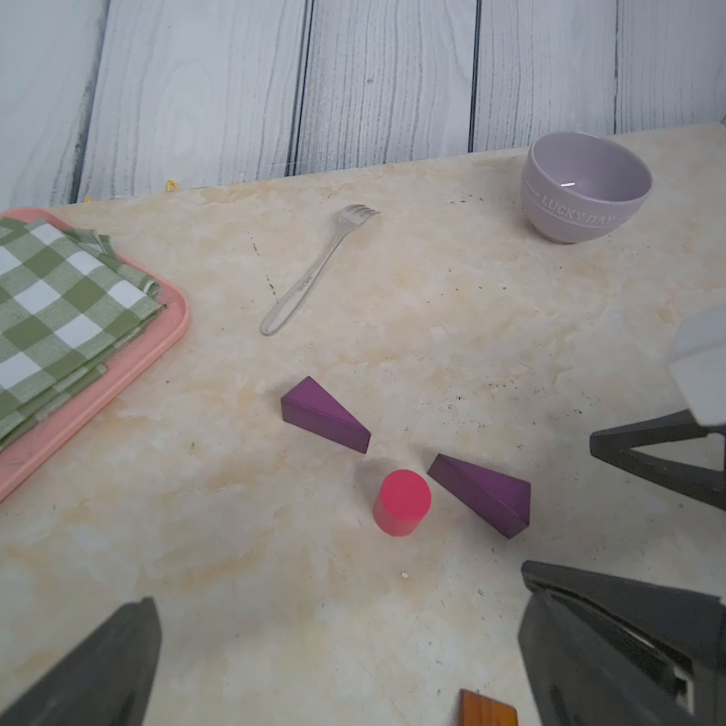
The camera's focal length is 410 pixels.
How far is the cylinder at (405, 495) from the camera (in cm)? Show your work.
Real size ≈ 3.8 cm
Edges: (383, 530), (419, 475)
Apparent size = sqrt((419 - 383)^2 + (530 - 475)^2) = 66 px
Distance = focal length * real size / apparent size = 410 * 3.8 / 66 = 23.6 cm
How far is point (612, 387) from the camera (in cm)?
32.4
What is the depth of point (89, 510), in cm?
24.9
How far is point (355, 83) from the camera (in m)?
0.431
